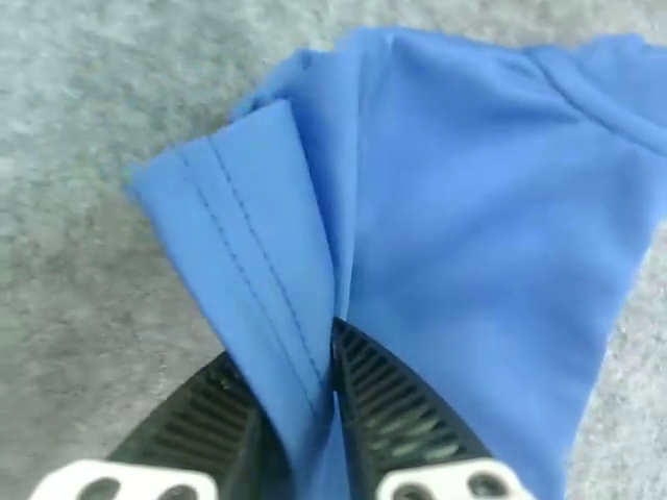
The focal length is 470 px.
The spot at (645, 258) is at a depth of 18.6 centimetres.
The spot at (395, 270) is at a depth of 15.0 centimetres.
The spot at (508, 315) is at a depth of 16.3 centimetres.
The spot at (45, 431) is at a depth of 14.4 centimetres.
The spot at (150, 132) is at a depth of 13.4 centimetres.
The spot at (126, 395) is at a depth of 14.8 centimetres.
